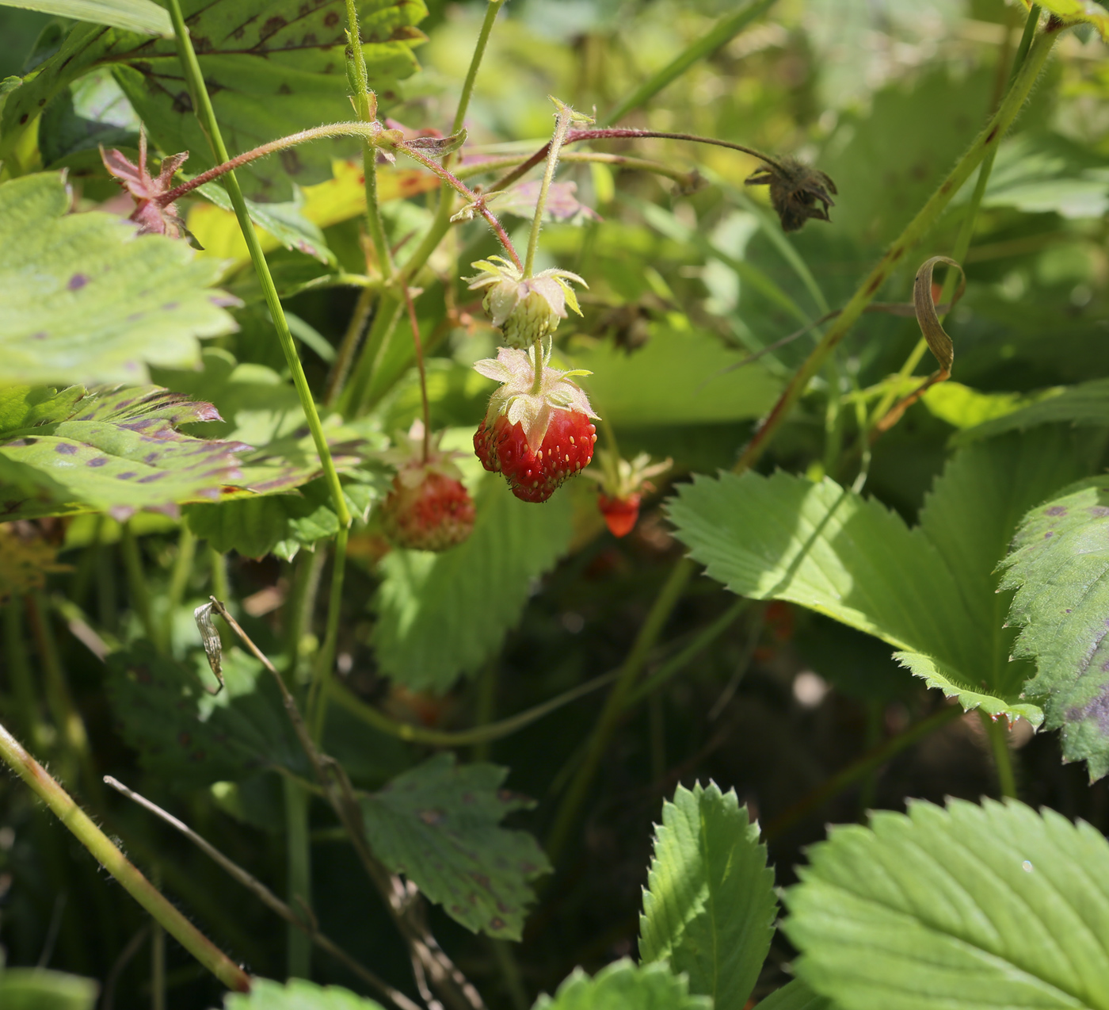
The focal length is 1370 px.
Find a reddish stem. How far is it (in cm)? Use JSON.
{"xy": [421, 369], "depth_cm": 16.2}
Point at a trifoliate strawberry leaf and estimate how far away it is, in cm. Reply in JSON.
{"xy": [893, 558], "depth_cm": 17.3}
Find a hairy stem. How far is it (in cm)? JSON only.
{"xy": [904, 246], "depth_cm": 16.2}
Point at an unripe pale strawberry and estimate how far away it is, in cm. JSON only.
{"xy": [524, 300], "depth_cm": 13.9}
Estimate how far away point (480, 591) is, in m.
0.202
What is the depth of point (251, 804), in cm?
19.0
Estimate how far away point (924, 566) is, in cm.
17.3
